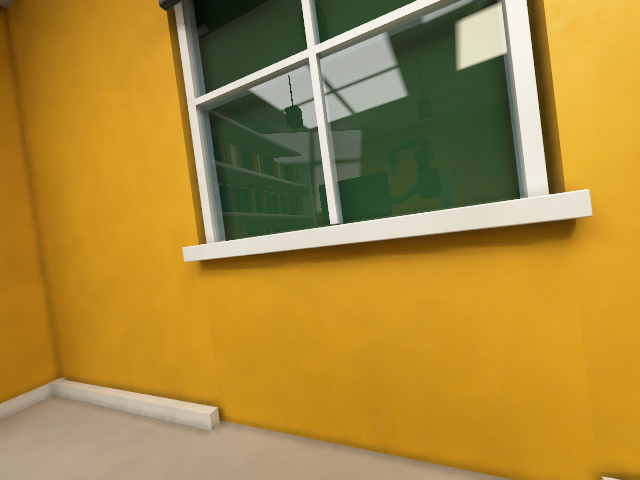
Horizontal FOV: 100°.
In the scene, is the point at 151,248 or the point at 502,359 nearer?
the point at 502,359

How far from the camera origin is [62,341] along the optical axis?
186.6 cm

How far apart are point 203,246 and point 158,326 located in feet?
2.087

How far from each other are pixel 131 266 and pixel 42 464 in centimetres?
91.7

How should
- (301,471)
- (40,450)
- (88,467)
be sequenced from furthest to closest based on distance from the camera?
(40,450)
(88,467)
(301,471)

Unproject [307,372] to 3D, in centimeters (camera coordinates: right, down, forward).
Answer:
(-5.2, 55.0, 111.0)

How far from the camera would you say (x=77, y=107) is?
1.617 m

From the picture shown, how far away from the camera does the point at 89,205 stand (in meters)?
1.635

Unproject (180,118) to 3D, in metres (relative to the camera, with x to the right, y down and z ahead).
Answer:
(-0.675, -0.588, 1.294)

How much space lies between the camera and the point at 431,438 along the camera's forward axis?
932 millimetres

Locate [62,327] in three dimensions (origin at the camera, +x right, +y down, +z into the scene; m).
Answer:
(-1.785, 0.606, 1.854)

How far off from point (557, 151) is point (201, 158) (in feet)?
4.459

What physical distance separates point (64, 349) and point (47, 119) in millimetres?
1557

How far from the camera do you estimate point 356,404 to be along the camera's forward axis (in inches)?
40.69

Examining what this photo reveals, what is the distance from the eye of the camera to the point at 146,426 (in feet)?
4.427

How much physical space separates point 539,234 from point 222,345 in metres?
1.324

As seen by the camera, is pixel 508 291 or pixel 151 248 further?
pixel 151 248

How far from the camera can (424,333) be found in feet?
3.012

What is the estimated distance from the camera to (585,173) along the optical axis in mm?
727

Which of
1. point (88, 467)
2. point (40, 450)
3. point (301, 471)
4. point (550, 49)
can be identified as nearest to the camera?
point (550, 49)

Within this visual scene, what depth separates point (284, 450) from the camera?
1.080 meters

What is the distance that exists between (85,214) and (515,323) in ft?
7.390

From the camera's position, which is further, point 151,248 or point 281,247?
point 151,248
